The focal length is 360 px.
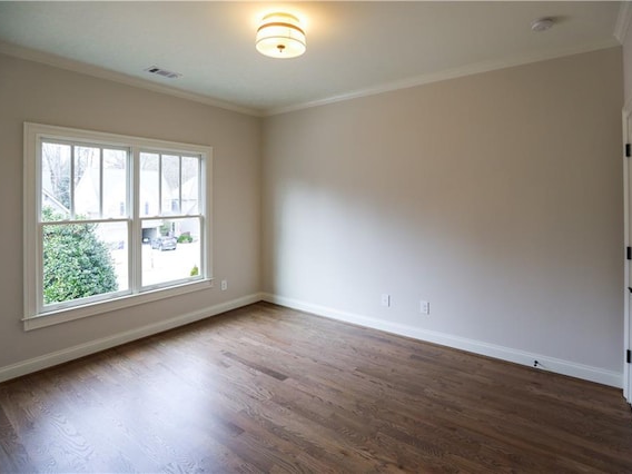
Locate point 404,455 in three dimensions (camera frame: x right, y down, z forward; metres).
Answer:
(0.53, 1.29, 2.09)

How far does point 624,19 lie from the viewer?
2358 mm

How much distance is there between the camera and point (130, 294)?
3.93 metres

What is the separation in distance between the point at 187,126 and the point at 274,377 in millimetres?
3076

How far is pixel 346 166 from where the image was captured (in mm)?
4358

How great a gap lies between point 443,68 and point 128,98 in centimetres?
322

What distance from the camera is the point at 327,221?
15.1ft

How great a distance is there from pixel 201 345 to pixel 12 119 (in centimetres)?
260

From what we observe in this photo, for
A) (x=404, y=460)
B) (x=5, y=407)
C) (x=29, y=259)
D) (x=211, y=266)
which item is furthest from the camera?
(x=211, y=266)

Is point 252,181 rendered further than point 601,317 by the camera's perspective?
Yes

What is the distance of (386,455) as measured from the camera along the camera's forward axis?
6.86 ft

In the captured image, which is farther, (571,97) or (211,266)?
(211,266)

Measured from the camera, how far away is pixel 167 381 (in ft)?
9.88

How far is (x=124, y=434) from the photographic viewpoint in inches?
91.5

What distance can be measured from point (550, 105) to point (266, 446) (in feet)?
11.2

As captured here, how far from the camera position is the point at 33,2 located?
2379mm

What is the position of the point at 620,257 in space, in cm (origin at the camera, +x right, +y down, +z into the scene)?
(240, 16, 273)

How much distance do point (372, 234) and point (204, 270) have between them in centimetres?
223

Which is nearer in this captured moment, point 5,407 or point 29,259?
point 5,407

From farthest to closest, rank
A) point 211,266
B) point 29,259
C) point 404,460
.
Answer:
point 211,266 > point 29,259 > point 404,460

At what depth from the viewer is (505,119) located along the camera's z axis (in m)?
3.21

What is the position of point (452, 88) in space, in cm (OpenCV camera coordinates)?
(136, -147, 349)

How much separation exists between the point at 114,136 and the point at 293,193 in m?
2.19
